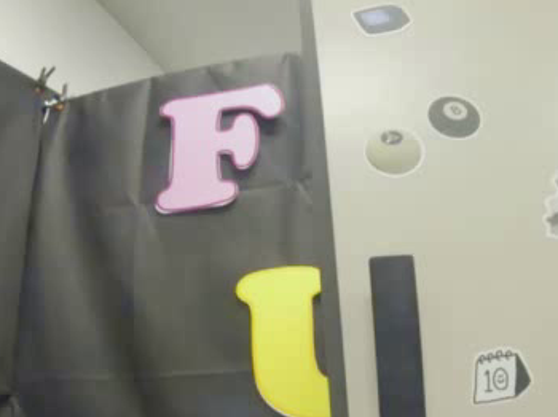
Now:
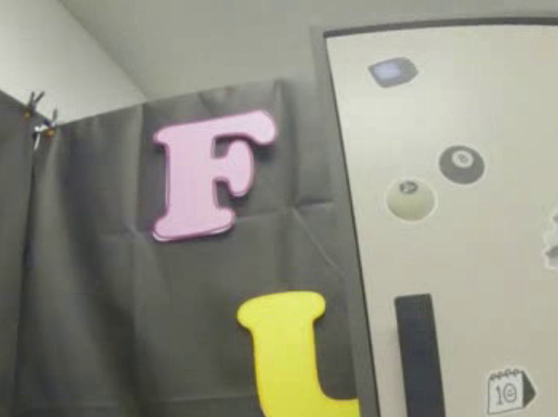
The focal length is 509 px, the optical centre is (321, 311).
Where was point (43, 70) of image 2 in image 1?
[55, 47]
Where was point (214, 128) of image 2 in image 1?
[220, 101]
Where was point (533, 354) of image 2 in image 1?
[529, 333]
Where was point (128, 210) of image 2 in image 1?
[132, 183]
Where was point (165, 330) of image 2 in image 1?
[163, 303]
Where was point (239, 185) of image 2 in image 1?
[243, 158]
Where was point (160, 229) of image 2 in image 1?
[162, 202]
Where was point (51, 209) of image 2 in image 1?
[56, 182]
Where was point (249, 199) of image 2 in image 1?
[253, 172]
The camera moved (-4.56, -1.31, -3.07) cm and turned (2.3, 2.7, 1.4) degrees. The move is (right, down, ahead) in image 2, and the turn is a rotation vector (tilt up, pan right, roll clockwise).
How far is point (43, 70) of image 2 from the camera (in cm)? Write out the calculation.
Same point in image 1: (55, 47)
Lens distortion: too large to triangulate
Estimated depth ≈ 168.1 cm
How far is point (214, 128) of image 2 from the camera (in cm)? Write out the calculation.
Same point in image 1: (220, 101)
Lens distortion: too large to triangulate
Estimated depth ≈ 113.9 cm
